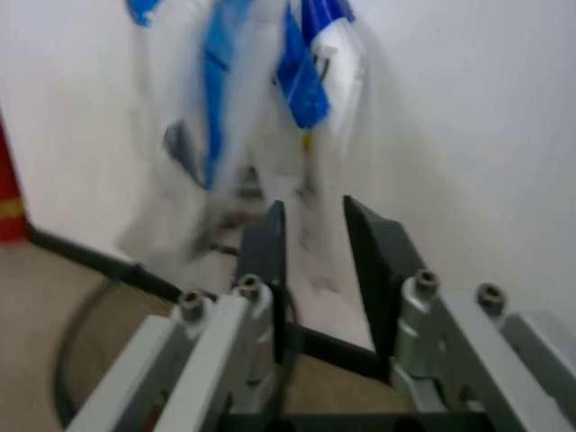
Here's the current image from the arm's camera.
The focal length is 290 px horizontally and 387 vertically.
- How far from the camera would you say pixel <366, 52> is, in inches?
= 17.0
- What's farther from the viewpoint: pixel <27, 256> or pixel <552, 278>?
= pixel <27, 256>
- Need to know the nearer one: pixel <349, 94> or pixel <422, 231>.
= pixel <349, 94>
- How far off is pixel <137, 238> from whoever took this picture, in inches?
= 27.9
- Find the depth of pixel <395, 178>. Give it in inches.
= 18.4
